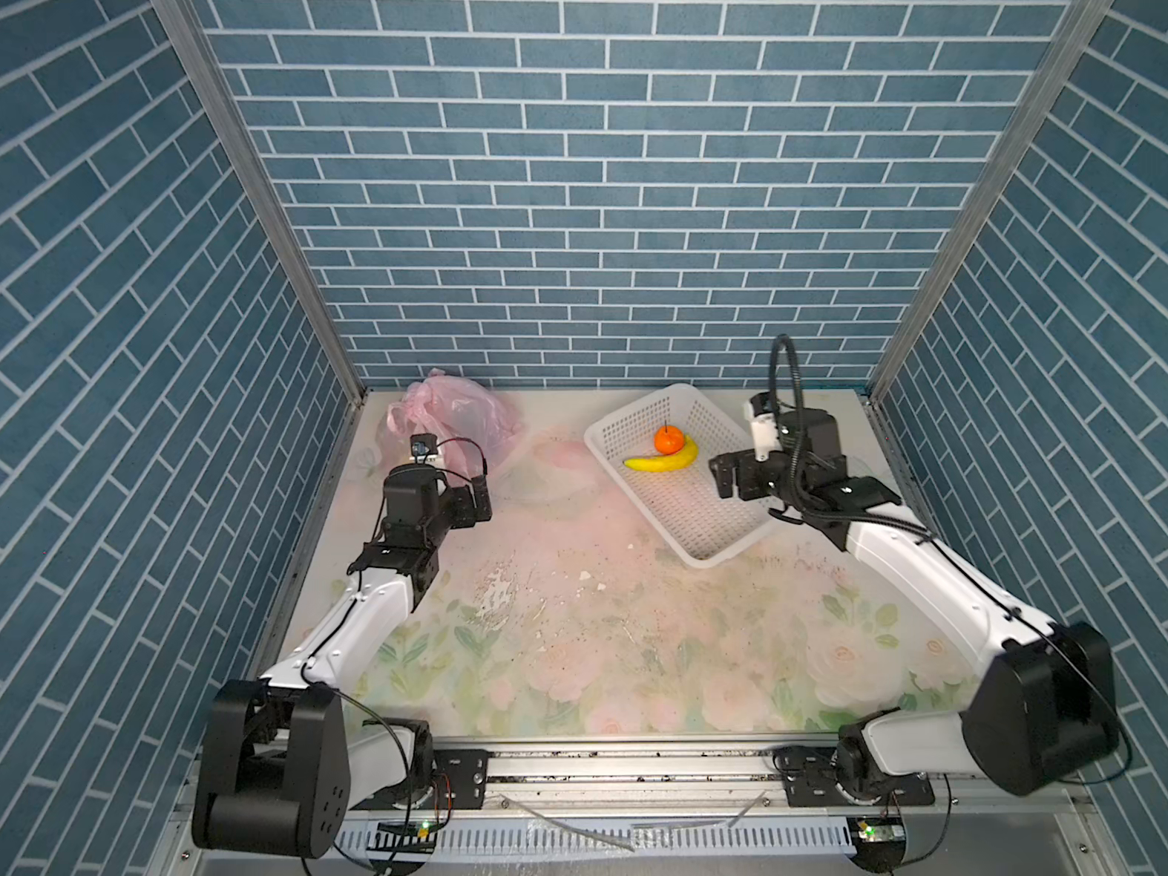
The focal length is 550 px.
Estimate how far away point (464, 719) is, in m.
0.807
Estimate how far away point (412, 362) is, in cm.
122.9
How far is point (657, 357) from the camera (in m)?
1.212
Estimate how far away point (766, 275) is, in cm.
105.4
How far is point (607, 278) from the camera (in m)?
1.054
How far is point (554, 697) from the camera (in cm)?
82.5
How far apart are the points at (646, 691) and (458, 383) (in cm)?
63.7
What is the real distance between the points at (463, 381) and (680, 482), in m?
0.467
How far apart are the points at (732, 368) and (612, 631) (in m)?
0.655
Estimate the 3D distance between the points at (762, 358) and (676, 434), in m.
0.291
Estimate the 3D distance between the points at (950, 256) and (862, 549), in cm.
71.4
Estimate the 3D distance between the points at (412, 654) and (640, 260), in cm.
78.9
